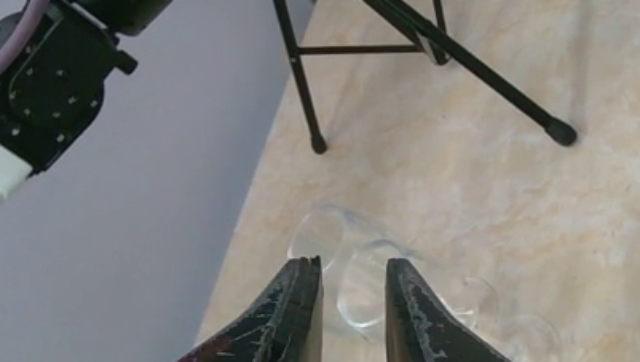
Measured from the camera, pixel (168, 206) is 0.94 metres away.
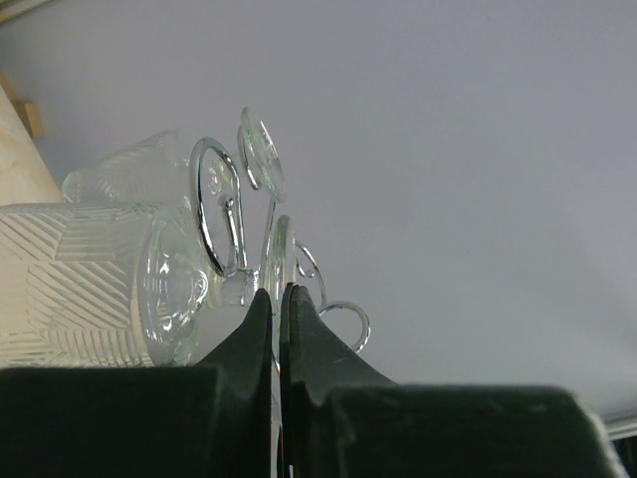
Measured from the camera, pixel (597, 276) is 0.76 metres away.
